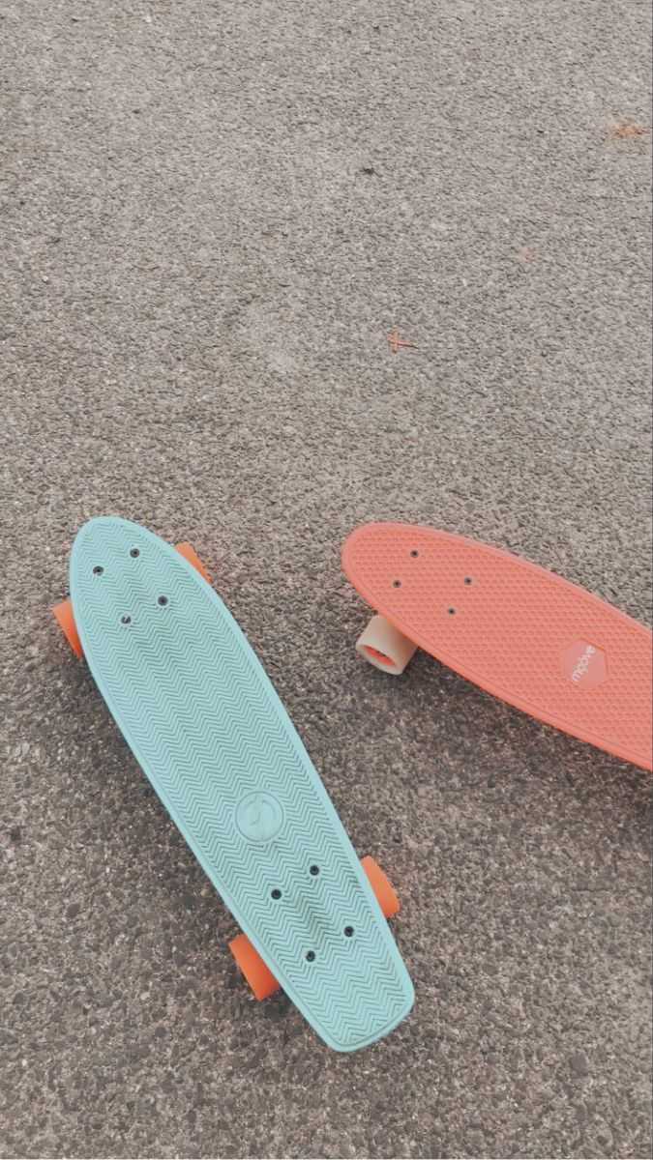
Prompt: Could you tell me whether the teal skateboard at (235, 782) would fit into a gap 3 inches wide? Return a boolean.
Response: false

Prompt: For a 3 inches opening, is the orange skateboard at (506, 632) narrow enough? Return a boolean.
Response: false

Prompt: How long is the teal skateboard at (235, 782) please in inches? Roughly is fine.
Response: Somewhere around 21 inches.

